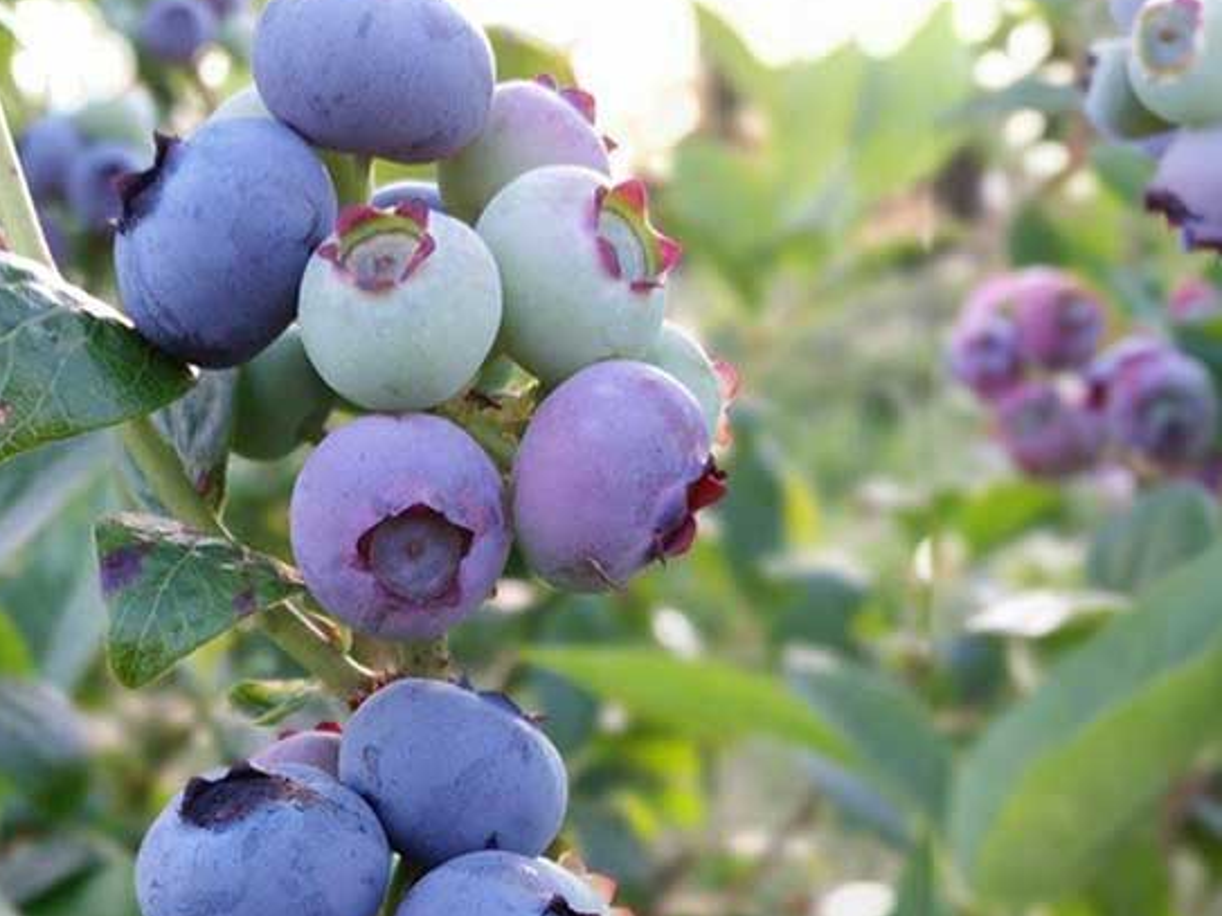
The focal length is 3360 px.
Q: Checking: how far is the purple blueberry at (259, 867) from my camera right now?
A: about 8.4 in
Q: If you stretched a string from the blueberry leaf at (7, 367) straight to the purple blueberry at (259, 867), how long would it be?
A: about 1.5 in
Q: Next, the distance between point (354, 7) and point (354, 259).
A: about 0.7 in
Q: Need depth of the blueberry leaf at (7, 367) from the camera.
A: about 8.6 in
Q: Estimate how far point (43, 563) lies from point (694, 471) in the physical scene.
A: about 8.7 in
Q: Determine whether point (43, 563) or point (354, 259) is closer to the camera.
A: point (354, 259)
